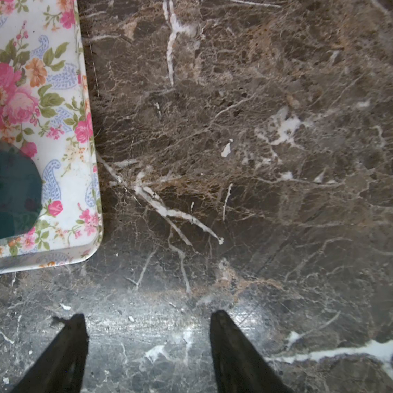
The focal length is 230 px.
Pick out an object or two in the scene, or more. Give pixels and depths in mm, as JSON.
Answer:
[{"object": "tabletop", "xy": [284, 168], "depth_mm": 194}]

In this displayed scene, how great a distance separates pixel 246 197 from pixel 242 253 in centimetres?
4.1

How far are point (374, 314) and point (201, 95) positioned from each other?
0.196m

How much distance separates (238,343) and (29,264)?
0.170m

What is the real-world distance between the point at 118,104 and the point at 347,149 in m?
0.180

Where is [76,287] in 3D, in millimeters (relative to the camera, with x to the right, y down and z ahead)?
(-102, 73, 180)

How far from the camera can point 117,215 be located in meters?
0.184

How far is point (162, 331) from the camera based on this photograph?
0.602ft

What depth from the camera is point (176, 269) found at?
0.186 metres

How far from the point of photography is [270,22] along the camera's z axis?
197 millimetres

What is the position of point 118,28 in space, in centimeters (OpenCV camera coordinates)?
(-6.8, -13.8, 18.9)

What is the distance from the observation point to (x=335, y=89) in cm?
19.8

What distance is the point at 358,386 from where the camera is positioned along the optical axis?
19.2 cm

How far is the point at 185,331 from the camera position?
0.185 meters

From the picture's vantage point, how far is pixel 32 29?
18.1cm
